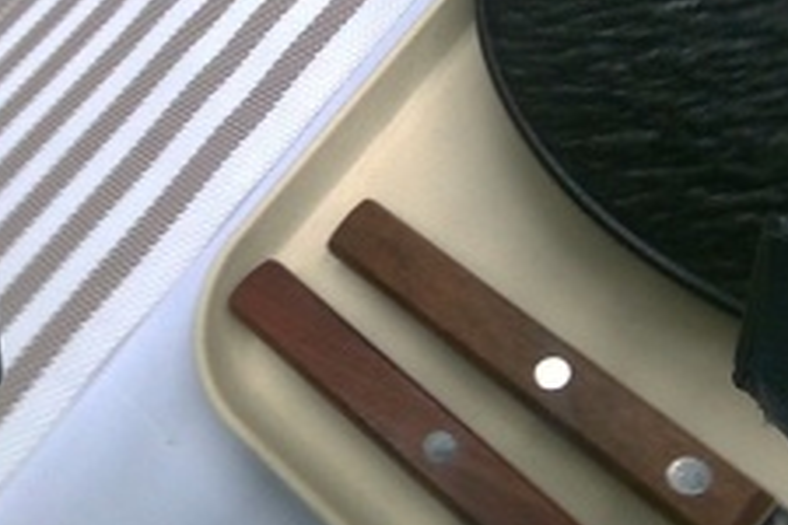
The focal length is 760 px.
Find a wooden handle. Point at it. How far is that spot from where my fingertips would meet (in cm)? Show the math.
Where the fingertips would meet: pixel (362, 239), depth ≈ 11.4 cm
Wooden handle: pixel (677, 474), depth ≈ 12.2 cm
Forward = object depth - fingertip depth = 12.2 - 11.4 = 0.8 cm
Right of the fingertips ≈ 5.2 cm
Down from the fingertips ≈ 3.9 cm
Straight-line distance = sqrt(forward^2 + right^2 + down^2) = sqrt(0.8^2 + 5.2^2 + 3.9^2) = 6.5 cm
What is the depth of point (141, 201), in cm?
22.3
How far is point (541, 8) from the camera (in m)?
0.17
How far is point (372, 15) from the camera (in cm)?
22.8
